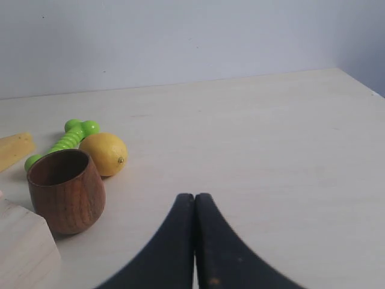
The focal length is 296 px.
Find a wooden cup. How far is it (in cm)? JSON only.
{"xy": [64, 189], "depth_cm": 29.0}
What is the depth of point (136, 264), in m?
0.070
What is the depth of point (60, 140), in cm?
44.7
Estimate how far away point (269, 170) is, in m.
0.405
